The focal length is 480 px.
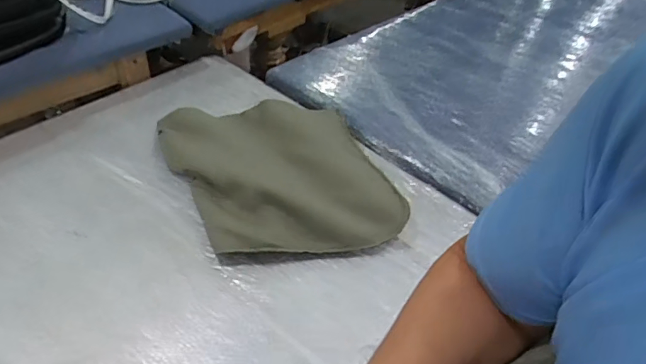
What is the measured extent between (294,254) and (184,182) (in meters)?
0.290

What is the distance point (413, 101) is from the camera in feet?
4.212

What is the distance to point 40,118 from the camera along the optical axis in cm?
112.0

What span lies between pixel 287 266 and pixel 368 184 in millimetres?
251

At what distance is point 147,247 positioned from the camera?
0.901m

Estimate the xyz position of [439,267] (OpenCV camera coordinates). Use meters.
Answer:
(0.100, 0.074, 0.418)

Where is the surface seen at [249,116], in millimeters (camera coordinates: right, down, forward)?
(-176, -158, 1161)

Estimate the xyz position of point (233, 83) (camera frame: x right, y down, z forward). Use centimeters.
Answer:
(-23.5, -26.0, 127.7)

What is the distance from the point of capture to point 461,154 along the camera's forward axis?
1.171m

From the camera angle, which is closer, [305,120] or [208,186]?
[208,186]

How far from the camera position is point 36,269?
0.841m

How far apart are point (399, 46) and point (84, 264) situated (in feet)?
3.463

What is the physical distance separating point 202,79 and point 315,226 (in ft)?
1.930

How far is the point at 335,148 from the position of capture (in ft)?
3.602

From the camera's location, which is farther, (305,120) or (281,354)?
(305,120)

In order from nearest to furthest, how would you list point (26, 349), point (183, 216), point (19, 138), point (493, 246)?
point (493, 246)
point (26, 349)
point (183, 216)
point (19, 138)

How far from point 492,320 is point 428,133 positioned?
89.0cm

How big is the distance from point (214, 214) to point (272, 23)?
85.8cm

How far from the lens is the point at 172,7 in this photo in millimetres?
1277

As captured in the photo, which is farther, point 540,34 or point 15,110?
point 540,34

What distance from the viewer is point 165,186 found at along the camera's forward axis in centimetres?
101.0

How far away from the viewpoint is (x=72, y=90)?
1.149 metres

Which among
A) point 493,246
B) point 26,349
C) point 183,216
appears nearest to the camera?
point 493,246
